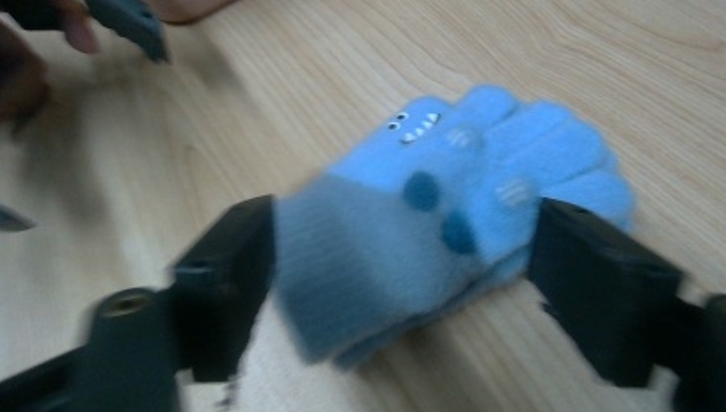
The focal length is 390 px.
If you measured from the camera, would pixel column 274, row 27 or the gloves @ column 487, row 171 be closer? Use a full sentence.
In the depth comparison of pixel column 274, row 27 and the gloves @ column 487, row 171, the closer one is the gloves @ column 487, row 171.
From where the camera is, is pixel column 236, row 340 the more distant one compared to pixel column 199, row 71? Return a boolean.
false
In three-dimensional space, how far apart are the gloves @ column 487, row 171 and pixel column 77, row 87? Use a full sentence.
distance from the gloves @ column 487, row 171 to pixel column 77, row 87 is roughly 24.2 cm
depth of pixel column 458, row 265
Use a full sentence.
From the look of it, pixel column 458, row 265 is 12.3 cm from the camera.
Which would the camera see as farther away: pixel column 77, row 87 or pixel column 471, row 398? Use a full sentence.
Of the two, pixel column 77, row 87 and pixel column 471, row 398, the farther is pixel column 77, row 87.
distance from camera to pixel column 185, row 39? Use a full sentence.
The range from the camera to pixel column 185, row 39 is 23.5 cm.
Distance from pixel column 185, row 39 to pixel column 471, row 398? Use a full sentence.
Measured in 3D, the distance from pixel column 471, row 398 to pixel column 185, row 39 is 24.4 cm.
